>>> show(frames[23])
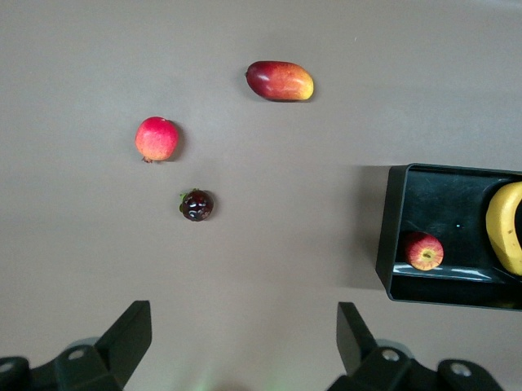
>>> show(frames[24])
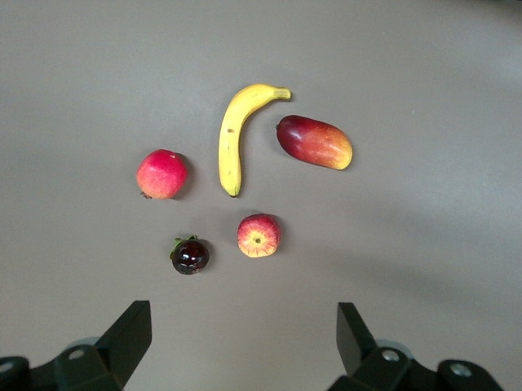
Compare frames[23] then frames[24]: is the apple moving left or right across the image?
left
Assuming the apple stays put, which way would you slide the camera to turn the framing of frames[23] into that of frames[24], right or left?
right
